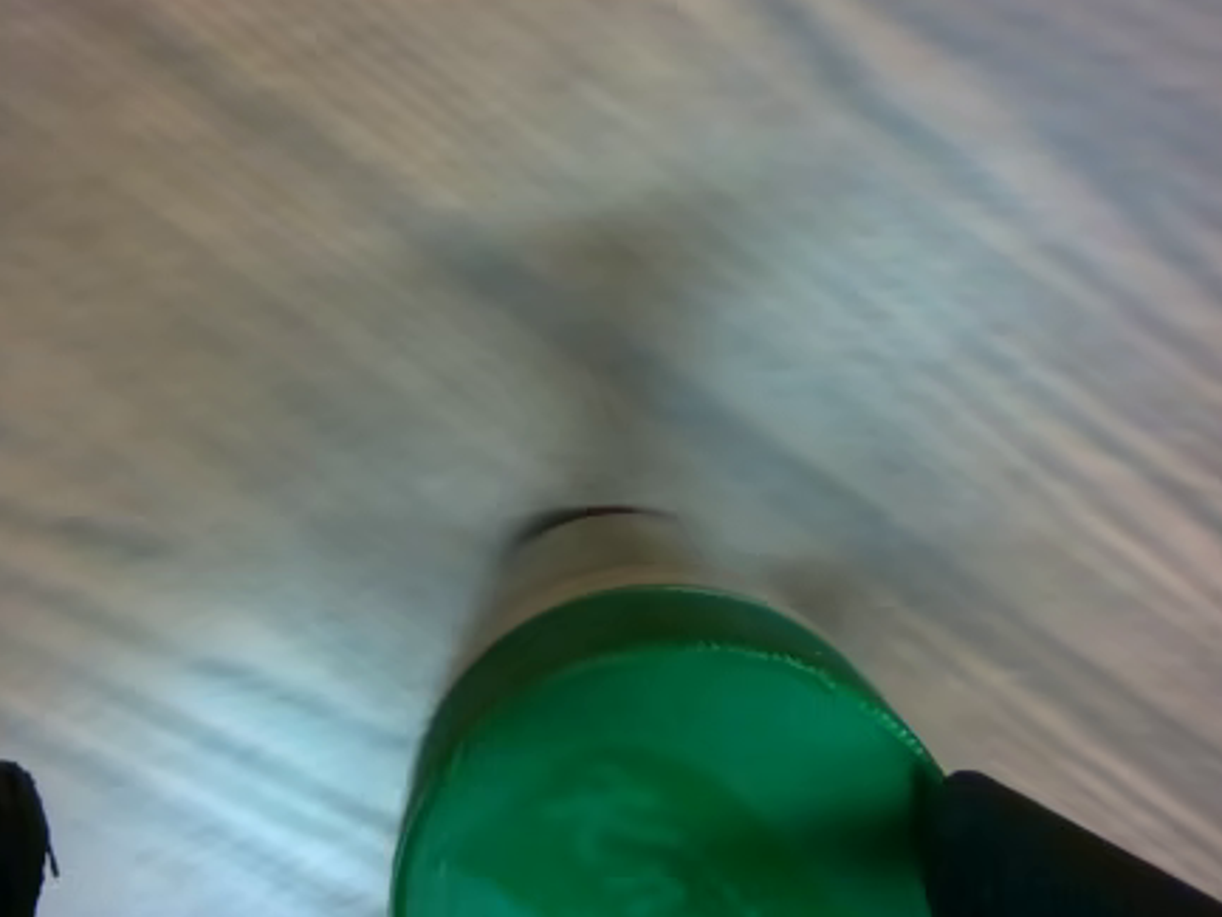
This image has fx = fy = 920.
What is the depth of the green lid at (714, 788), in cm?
9.5
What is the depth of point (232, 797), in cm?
20.5
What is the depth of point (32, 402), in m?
0.199
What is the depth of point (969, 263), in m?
0.166
